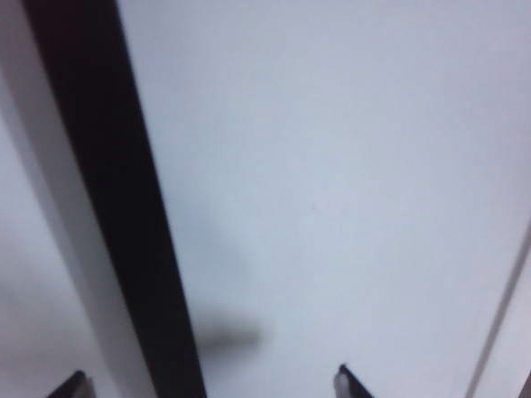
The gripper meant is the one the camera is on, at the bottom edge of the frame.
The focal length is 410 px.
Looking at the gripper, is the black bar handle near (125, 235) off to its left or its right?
Left.
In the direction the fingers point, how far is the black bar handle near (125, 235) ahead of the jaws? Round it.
2 cm.
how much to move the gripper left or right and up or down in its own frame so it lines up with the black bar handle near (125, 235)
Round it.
Left: 2 cm and up: 3 cm.
